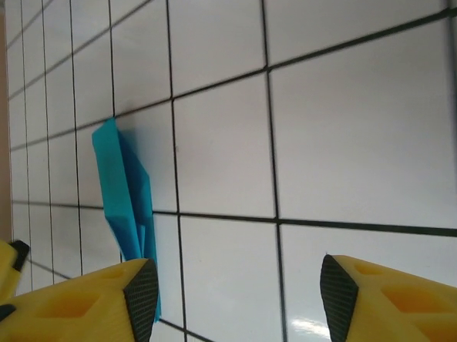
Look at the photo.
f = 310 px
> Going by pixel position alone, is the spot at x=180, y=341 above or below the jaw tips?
Below.
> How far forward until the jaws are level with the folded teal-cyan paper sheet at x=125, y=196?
6.8 inches.
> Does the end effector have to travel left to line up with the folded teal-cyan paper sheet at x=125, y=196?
Yes.
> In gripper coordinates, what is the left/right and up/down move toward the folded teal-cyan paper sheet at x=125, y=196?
Left: 4.1 inches / down: 3.3 inches.
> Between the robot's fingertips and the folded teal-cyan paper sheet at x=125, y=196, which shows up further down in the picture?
The robot's fingertips.
